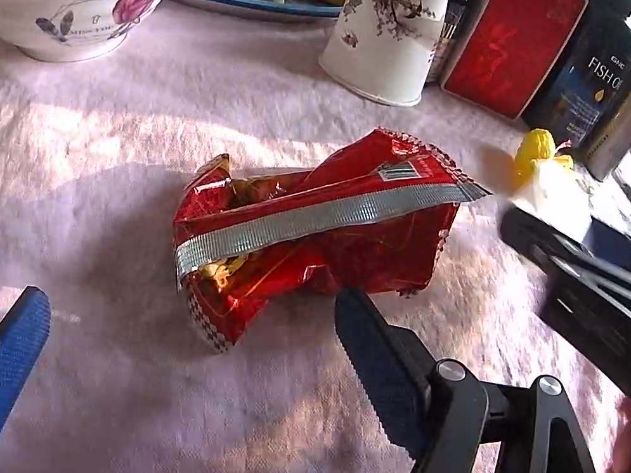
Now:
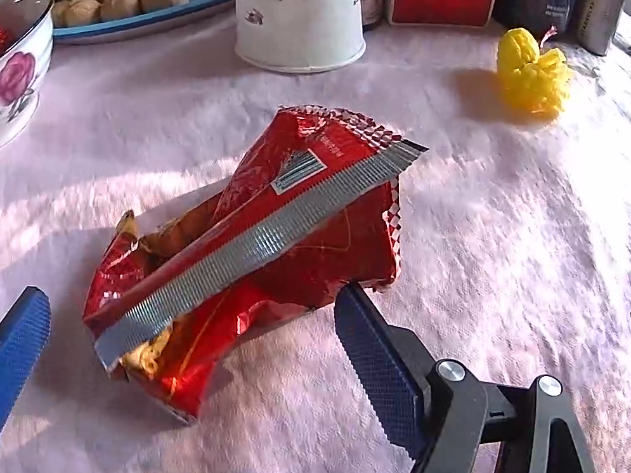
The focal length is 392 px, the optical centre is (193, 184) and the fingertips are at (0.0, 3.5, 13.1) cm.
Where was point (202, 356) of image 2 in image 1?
[263, 290]
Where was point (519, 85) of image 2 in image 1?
[528, 174]
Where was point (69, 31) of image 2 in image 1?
out of view
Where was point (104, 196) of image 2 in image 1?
[192, 135]
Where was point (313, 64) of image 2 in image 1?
[381, 95]
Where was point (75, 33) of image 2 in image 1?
out of view
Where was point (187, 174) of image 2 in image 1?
[265, 143]
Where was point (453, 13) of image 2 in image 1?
[493, 99]
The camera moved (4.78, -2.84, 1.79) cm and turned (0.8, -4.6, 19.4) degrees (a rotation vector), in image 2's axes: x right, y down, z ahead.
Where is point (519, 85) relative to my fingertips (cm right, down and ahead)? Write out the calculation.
In image 1: (528, 174)
Lens distortion: too large to triangulate
Estimated depth ≈ 15.4 cm
Right of the camera ≈ 17.9 cm
Down from the camera ≈ -5.4 cm
Offset = (right, down, depth) − fingertips = (17.9, -5.4, 15.4) − (0.0, 3.5, 13.1) = (17.9, -8.9, 2.3) cm
Would closing now pinch that exact spot? no
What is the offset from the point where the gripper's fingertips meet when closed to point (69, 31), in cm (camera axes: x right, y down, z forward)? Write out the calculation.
In image 1: out of view, so can't triangulate
Estimated depth ≈ 25.8 cm
Right of the camera ≈ -9.0 cm
Down from the camera ≈ -11.0 cm
Offset = (right, down, depth) − fingertips = (-9.0, -11.0, 25.8) − (0.0, 3.5, 13.1) = (-9.0, -14.5, 12.7) cm
Would closing now pinch that exact spot? no
